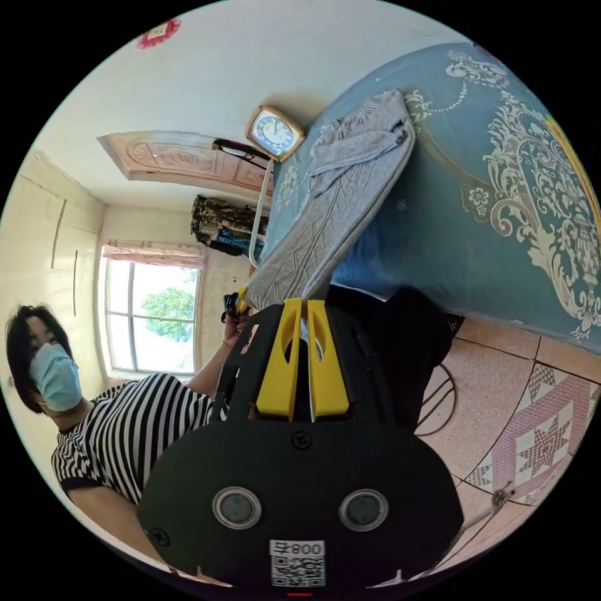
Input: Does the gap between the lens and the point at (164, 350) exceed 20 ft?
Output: no
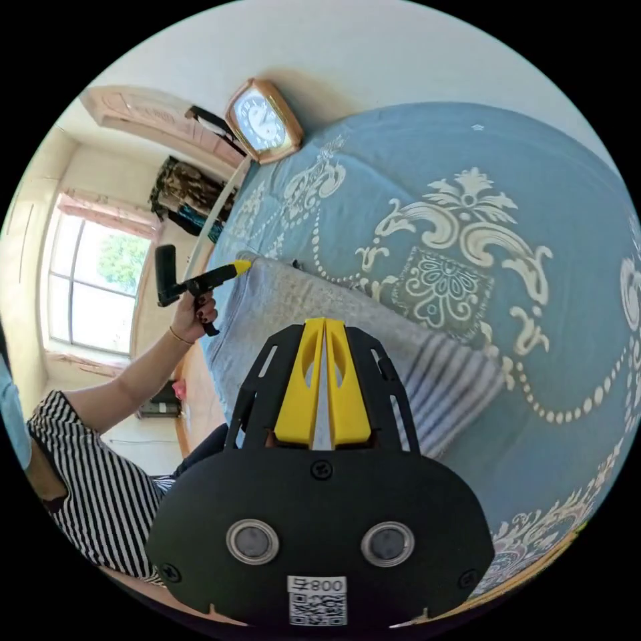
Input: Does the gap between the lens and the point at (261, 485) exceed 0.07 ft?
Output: yes
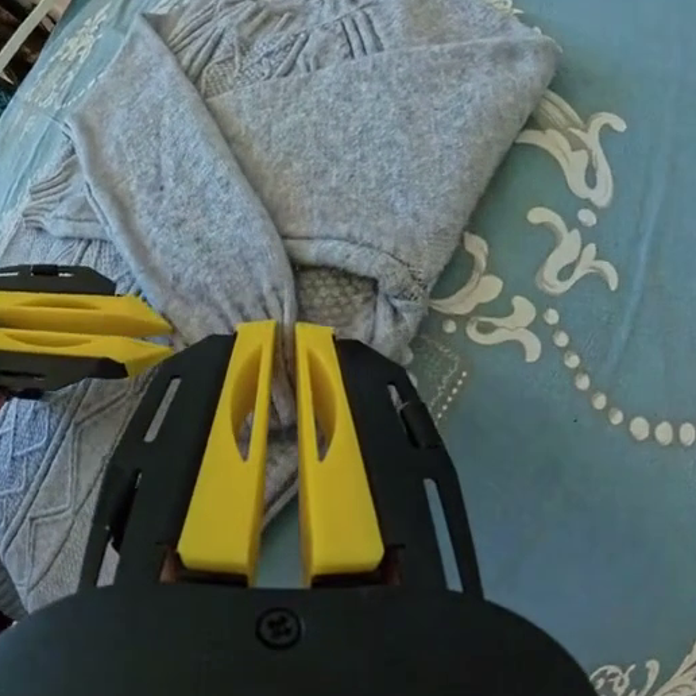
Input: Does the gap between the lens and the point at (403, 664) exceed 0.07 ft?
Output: yes
